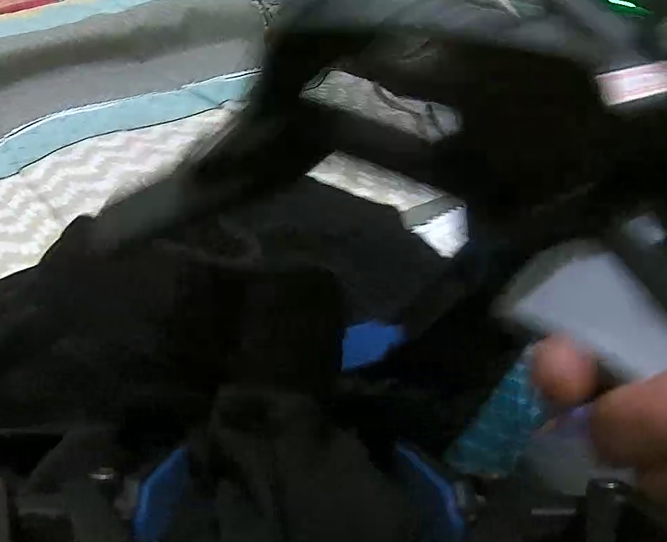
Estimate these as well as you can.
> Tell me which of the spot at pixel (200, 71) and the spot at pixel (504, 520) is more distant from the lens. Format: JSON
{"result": "spot at pixel (200, 71)"}
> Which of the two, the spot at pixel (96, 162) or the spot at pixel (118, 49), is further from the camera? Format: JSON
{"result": "spot at pixel (118, 49)"}
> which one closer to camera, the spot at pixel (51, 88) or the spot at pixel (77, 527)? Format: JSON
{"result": "spot at pixel (77, 527)"}
